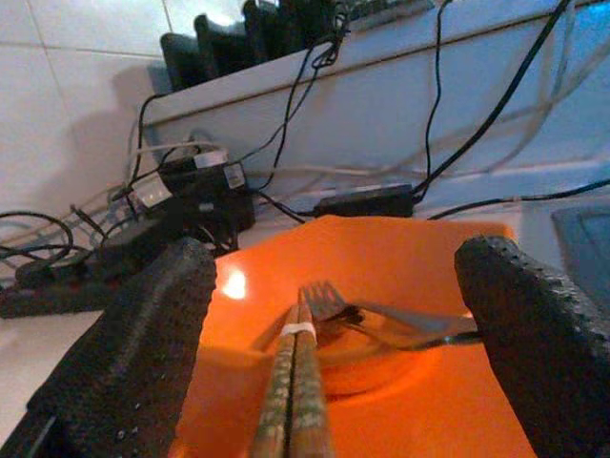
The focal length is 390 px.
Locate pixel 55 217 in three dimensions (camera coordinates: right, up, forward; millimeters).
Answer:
(-386, 17, 580)

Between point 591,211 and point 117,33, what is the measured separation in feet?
2.541

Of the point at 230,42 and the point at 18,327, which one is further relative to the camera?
the point at 230,42

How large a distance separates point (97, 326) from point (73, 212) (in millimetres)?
587

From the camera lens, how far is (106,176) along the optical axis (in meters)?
0.653

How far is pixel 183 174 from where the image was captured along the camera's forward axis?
1.882 feet

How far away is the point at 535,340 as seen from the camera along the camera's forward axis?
68 millimetres

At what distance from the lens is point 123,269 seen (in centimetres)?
38.7

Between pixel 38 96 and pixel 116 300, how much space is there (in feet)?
2.156

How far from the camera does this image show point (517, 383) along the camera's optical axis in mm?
76

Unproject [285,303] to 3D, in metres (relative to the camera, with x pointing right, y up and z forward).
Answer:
(-0.017, -0.055, 0.277)

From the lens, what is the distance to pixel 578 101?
1.338 feet

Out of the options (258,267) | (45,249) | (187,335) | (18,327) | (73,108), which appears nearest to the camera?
(187,335)

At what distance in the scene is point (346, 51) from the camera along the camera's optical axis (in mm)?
487

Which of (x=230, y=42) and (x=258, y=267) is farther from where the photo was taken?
(x=230, y=42)

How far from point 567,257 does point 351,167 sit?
0.988ft

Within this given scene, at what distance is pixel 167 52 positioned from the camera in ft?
2.255
